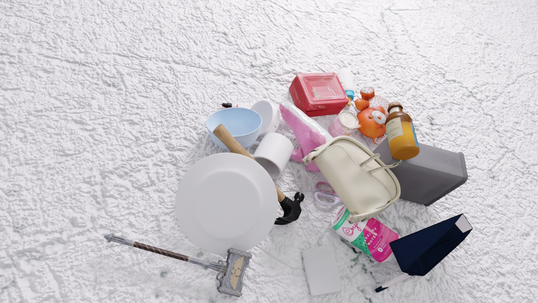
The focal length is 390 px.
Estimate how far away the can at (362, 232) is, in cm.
100.8
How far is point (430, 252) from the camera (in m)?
0.91
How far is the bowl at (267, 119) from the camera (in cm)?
109.5
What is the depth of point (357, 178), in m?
0.88
